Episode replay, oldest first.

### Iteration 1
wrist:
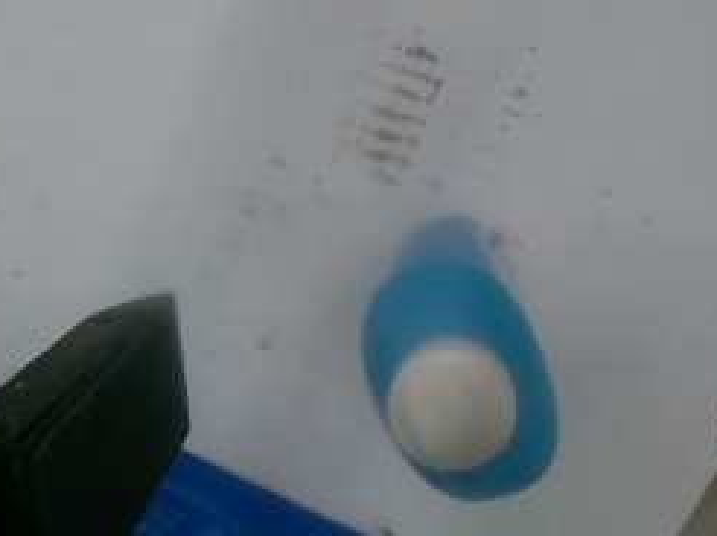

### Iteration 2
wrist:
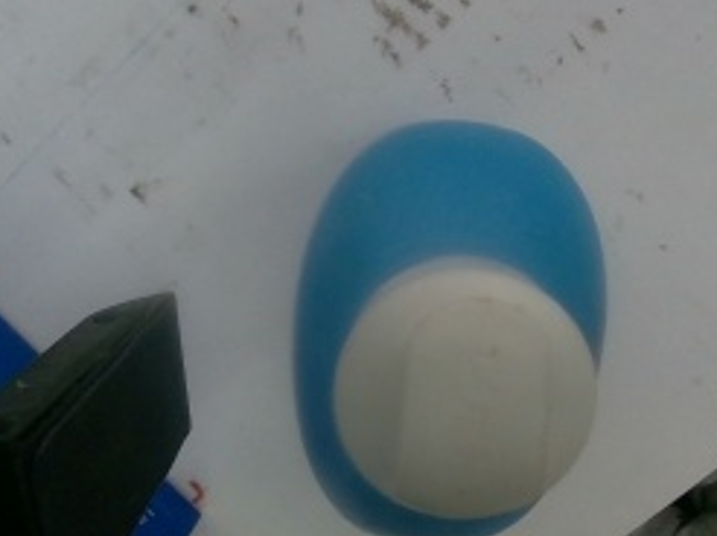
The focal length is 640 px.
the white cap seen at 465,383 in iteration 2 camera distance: 7.0 cm
